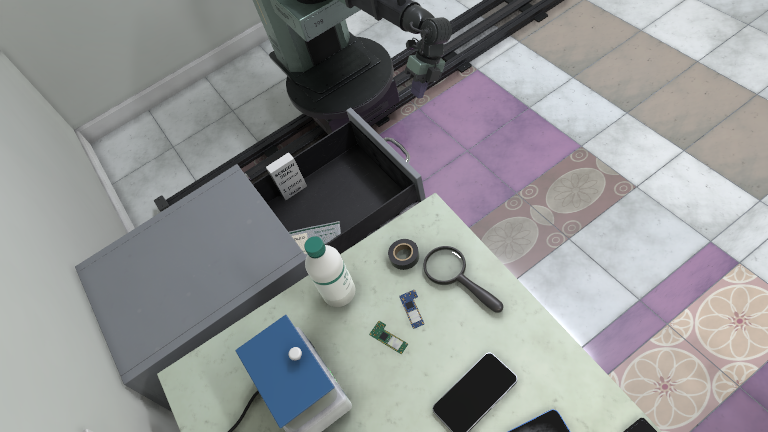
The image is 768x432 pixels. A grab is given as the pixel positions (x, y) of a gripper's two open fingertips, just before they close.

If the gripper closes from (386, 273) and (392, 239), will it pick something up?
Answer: No

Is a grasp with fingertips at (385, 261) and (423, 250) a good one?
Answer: Yes

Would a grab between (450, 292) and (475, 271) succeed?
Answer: Yes

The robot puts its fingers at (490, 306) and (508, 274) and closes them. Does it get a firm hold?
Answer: No

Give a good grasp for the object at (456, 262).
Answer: [[459, 291], [472, 268]]

